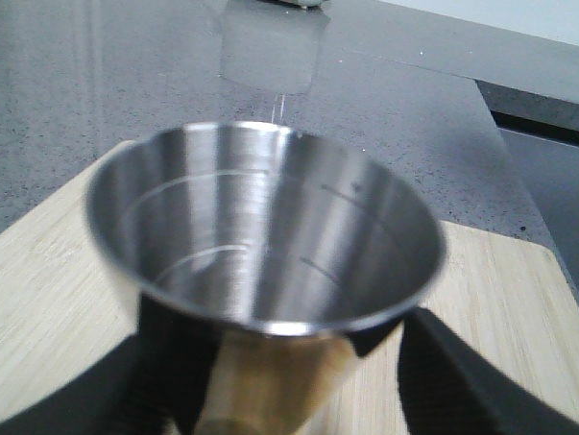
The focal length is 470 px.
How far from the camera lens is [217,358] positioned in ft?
0.248

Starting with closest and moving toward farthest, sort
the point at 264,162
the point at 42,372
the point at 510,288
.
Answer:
the point at 264,162
the point at 42,372
the point at 510,288

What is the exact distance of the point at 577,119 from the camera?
695 mm

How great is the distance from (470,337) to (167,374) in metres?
0.169

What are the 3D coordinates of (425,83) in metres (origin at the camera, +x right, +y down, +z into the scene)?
(0.181, -0.178, 0.622)

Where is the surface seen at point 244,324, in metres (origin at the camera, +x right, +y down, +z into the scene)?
(-0.006, 0.015, 0.069)

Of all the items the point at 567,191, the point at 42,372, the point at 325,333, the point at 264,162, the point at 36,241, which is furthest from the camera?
the point at 567,191

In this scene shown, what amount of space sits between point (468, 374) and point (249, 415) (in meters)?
0.041

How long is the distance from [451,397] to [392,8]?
1.181m

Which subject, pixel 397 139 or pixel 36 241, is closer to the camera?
pixel 36 241

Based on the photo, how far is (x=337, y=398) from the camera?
0.177 metres

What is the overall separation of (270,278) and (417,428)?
6.3 cm

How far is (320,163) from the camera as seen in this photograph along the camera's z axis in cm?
12.8

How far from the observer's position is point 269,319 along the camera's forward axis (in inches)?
5.55

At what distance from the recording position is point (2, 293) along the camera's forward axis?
0.617 ft

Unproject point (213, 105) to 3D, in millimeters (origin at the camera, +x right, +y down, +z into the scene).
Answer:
(-69, -102, 427)

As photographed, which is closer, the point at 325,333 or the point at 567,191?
the point at 325,333

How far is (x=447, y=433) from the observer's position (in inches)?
2.95

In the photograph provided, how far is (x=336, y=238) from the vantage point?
0.132 m

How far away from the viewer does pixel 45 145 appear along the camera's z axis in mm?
316

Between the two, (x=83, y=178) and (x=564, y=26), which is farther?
(x=564, y=26)

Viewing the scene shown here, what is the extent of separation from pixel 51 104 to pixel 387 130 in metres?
0.292

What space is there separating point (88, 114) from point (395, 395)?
33.7cm
